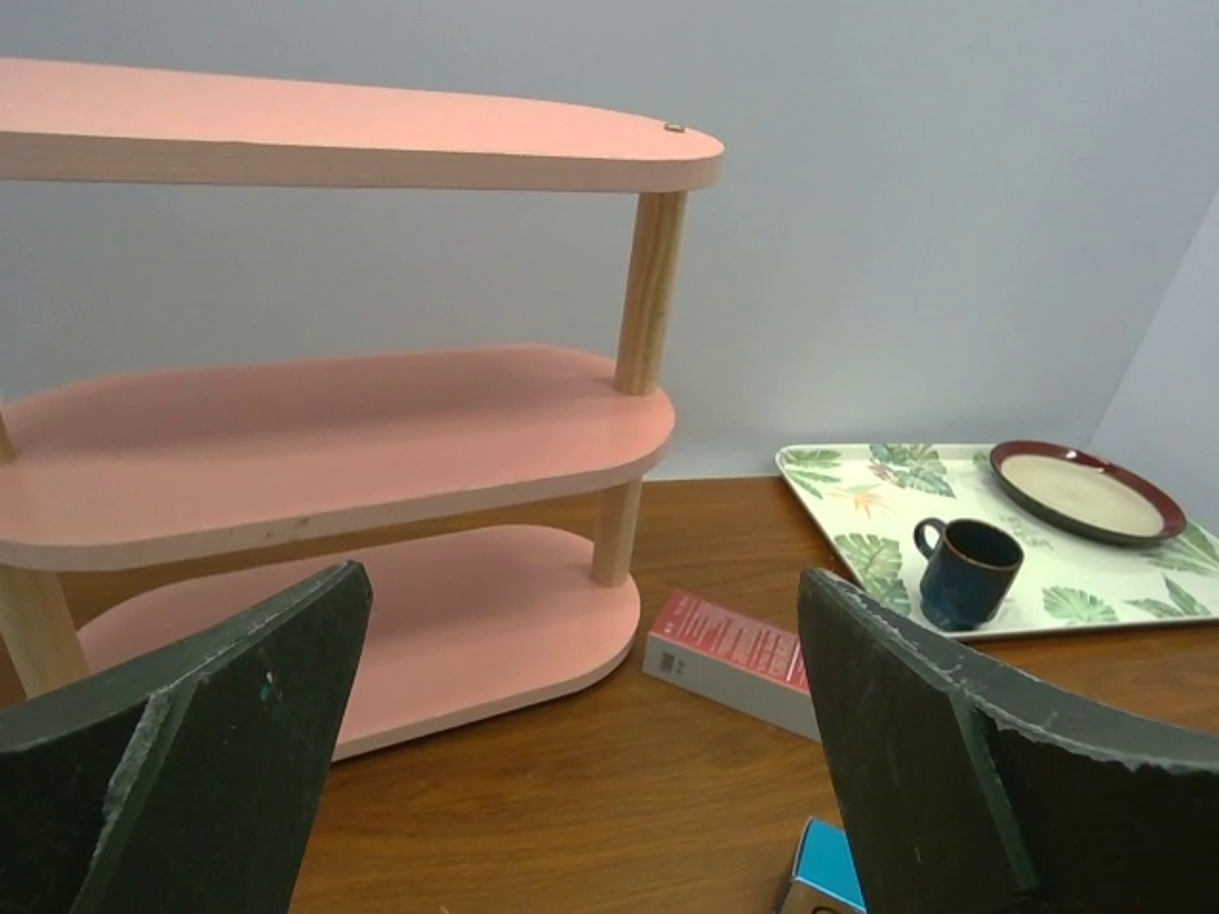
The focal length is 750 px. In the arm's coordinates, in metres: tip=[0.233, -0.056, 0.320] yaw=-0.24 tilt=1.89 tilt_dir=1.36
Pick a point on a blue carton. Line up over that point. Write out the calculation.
Blue carton: pixel (823, 884)
Where the gripper would land: below the image
Error right in the image ≈ 0.143 m
Error up in the image ≈ 0.101 m
Image right, in the arm's axes = (cos(yaw), sin(yaw)) = (cos(-0.24), sin(-0.24)) = (0.971, -0.238)
Image up, in the arm's axes = (-sin(yaw), cos(yaw)) = (0.238, 0.971)
Move = error right × image right + error up × image up = 0.143 × (0.971, -0.238) + 0.101 × (0.238, 0.971) = (0.163, 0.064) m
Target = tip + move = (0.233, -0.056) + (0.163, 0.064) = (0.396, 0.008) m
Length of the move = √(0.163² + 0.064²) = 0.175 m
Lined up already (within 0.02 m)? 0.175 ≥ 0.02, so no
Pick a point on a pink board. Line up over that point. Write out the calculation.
Pink board: pixel (492, 623)
Where the gripper would land: below the image
Error right in the image ≈ -0.050 m
Error up in the image ≈ 0.289 m
Image right, in the arm's axes = (cos(yaw), sin(yaw)) = (cos(-0.24), sin(-0.24)) = (0.971, -0.238)
Image up, in the arm's axes = (-sin(yaw), cos(yaw)) = (0.238, 0.971)
Move = error right × image right + error up × image up = -0.050 × (0.971, -0.238) + 0.289 × (0.238, 0.971) = (0.020, 0.293) m
Target = tip + move = (0.233, -0.056) + (0.020, 0.293) = (0.253, 0.237) m
Length of the move = √(0.020² + 0.293²) = 0.294 m
Lined up already (within 0.02 m)? 0.294 ≥ 0.02, so no
